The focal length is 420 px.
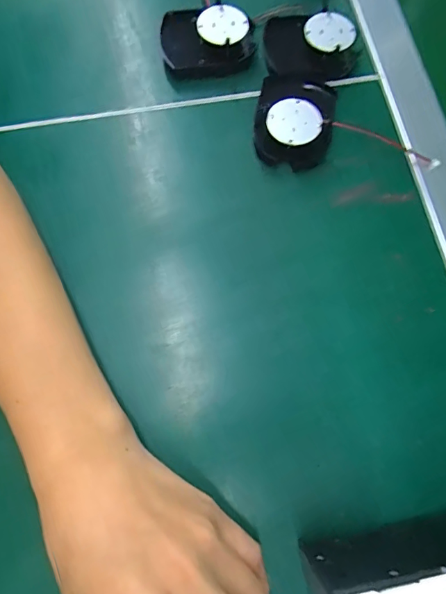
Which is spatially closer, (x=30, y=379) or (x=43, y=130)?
(x=30, y=379)

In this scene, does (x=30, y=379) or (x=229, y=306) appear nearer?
(x=30, y=379)

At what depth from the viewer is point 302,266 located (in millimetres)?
295

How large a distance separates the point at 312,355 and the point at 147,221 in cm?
15.2

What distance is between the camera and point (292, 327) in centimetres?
28.3

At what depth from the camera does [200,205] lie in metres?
0.311

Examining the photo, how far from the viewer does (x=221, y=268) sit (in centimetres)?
29.7

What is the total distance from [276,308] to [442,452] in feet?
0.447

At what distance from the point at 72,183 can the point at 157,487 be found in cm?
22.5

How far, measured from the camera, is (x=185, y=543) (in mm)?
196

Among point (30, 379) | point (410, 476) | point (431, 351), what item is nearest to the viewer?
point (30, 379)

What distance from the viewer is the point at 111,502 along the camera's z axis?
0.203 metres

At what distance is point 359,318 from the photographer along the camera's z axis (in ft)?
0.932

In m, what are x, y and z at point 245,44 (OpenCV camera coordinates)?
(0.018, -0.202, 0.337)

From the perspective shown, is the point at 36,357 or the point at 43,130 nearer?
the point at 36,357

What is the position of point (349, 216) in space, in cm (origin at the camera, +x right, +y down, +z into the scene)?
(9.2, -5.9, 31.1)

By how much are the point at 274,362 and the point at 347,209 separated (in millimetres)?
126

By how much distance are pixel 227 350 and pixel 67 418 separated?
0.108m

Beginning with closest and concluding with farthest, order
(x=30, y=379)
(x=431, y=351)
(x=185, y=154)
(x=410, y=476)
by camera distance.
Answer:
(x=30, y=379)
(x=410, y=476)
(x=431, y=351)
(x=185, y=154)

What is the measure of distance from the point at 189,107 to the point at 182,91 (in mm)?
17

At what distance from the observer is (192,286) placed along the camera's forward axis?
29.6cm

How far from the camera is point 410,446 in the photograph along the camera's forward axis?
263 millimetres

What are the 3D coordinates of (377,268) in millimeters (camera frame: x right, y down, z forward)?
(108, -20, 295)
